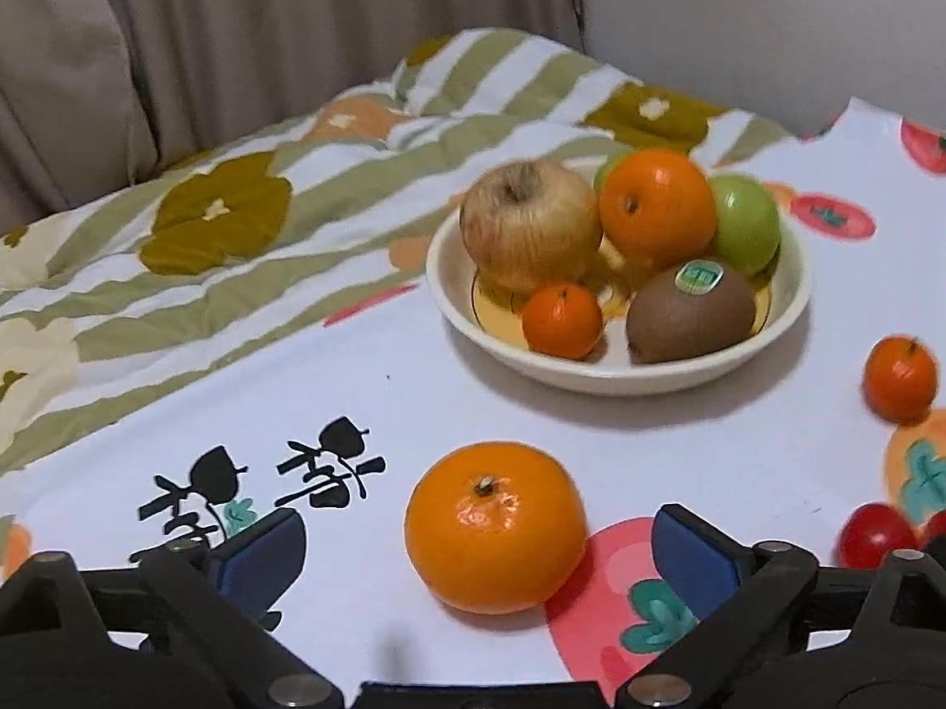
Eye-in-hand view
If the gripper were directly over the small mandarin at (899, 379) but should be over the loose orange at (495, 527), which way should it shift to correct the error, left or right? Answer in JSON.
=> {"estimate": "left"}
After swapping the positions of the small mandarin at (899, 379) and the loose orange at (495, 527) in an editor, which side of the small mandarin at (899, 379) is the loose orange at (495, 527) on, left or right? Answer in JSON.
=> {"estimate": "right"}
